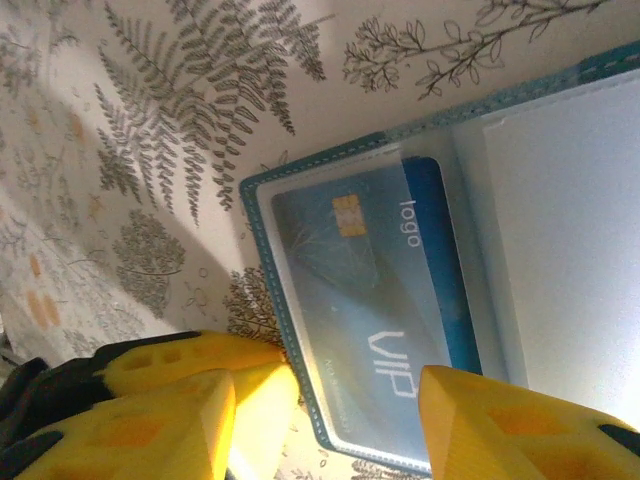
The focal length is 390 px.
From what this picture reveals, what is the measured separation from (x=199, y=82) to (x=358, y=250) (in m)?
0.09

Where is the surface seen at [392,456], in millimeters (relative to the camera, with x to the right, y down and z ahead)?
(21, 66, 119)

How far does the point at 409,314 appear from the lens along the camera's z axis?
0.10m

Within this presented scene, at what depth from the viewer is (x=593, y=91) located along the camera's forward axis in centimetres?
6.8

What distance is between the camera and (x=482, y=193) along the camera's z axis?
8.4 cm

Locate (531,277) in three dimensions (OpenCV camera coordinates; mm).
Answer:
(44, 8, 83)

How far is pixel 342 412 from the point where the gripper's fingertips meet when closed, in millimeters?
40

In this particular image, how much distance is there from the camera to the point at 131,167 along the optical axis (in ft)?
0.61

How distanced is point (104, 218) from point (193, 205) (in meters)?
0.09

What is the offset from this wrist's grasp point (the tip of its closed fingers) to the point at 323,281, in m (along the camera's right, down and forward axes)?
(-0.001, -0.023, 0.023)

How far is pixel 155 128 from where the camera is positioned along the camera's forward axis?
0.544 feet

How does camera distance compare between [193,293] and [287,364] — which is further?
[193,293]

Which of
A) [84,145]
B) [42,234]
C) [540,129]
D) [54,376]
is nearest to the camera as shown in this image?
[540,129]

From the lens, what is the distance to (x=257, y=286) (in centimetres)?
15.2

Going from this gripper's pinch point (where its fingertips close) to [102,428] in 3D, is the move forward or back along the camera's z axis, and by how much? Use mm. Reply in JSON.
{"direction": "back", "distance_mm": 27}

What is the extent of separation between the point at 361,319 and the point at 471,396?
4.2cm

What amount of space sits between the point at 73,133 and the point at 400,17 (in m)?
0.20

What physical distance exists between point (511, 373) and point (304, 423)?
0.09m

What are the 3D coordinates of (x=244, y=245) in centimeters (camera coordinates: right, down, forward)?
(-3.0, 0.2, 15.1)

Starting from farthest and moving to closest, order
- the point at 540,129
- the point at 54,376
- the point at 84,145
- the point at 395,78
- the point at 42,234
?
the point at 42,234, the point at 84,145, the point at 54,376, the point at 395,78, the point at 540,129

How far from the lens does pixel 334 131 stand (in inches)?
4.46

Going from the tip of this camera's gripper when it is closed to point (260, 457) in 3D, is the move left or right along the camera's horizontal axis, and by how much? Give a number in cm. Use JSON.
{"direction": "left", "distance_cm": 2.0}

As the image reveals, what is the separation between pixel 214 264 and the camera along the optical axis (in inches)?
6.51

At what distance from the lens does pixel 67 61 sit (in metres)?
0.20

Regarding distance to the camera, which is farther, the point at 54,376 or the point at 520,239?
the point at 54,376

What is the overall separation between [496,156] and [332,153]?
0.141 feet
